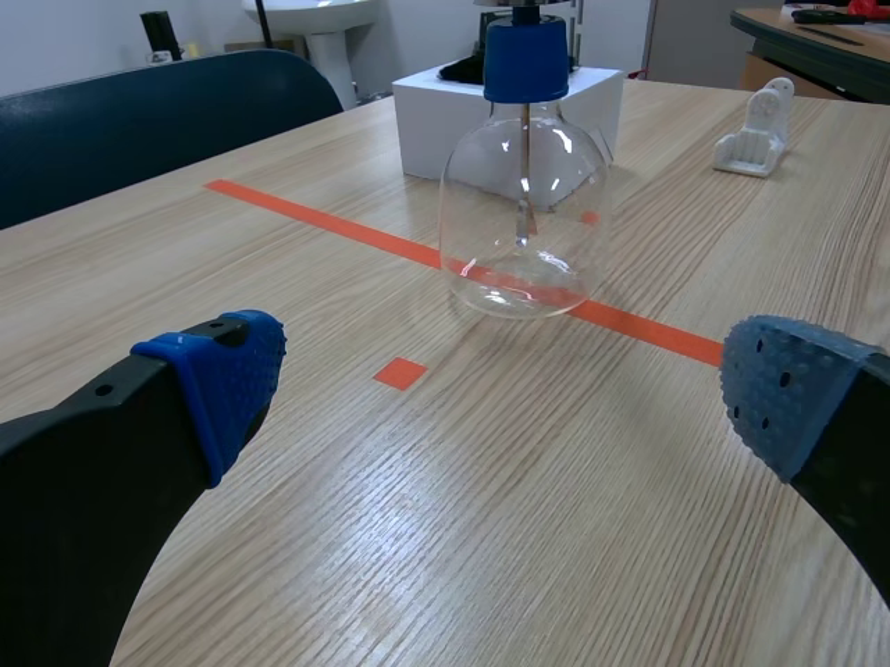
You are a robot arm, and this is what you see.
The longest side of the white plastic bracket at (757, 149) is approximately eight centimetres.
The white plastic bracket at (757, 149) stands six centimetres high.
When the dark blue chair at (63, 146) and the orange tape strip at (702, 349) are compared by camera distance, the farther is the dark blue chair.
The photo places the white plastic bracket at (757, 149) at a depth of forty-four centimetres.
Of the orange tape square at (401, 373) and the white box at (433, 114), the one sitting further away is the white box.
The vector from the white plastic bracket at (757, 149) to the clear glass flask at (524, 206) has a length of thirty centimetres.
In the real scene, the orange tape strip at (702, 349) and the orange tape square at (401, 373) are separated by fifteen centimetres, point to point.
